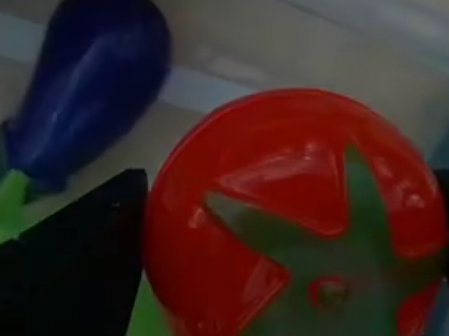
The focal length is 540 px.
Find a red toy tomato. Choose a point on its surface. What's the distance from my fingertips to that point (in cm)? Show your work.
Where the fingertips would meet: pixel (291, 200), depth: about 11.0 cm
Red toy tomato: pixel (298, 232), depth: about 8.1 cm
Ahead = object depth - fingertip depth = 8.1 - 11.0 = -2.9 cm
Right of the fingertips: about -0.1 cm
Down from the fingertips: about 0.0 cm
Distance = sqrt(ahead^2 + right^2 + down^2) = sqrt((-2.9)^2 + (-0.1)^2 + 0.0^2) = 2.9 cm
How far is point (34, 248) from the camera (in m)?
0.071
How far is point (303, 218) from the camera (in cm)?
8.1
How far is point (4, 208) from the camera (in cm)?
13.7
